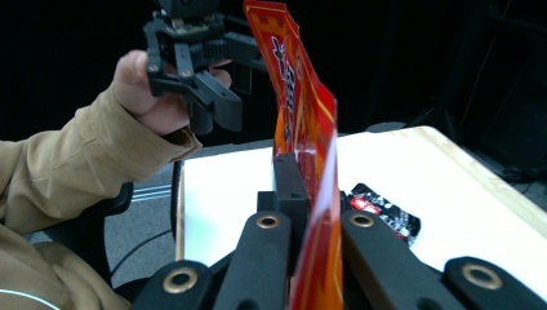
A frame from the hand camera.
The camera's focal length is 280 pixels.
distance from camera to the spot at (361, 186)? Roughly is fine.
Answer:
45 centimeters
distance from camera to the spot at (545, 106)? Roughly is fine.
Answer:
123 centimeters
distance from camera to the spot at (530, 128)? Roughly is fine.
Answer:
130 centimeters
distance from camera to the spot at (397, 22)? Roughly is fine.
Answer:
126 centimeters
distance from camera to the spot at (496, 154)? Roughly is fine.
Answer:
146 centimeters
distance from camera to the spot at (112, 255)? Roughly is fine.
Answer:
116 centimeters
Guess how far the spot at (419, 168) is from the lens. Roughly is fine.
Answer:
53 centimeters
How far off is the spot at (496, 154) from the spot at (112, 255)? Roughly is fine.
Answer:
191 centimeters
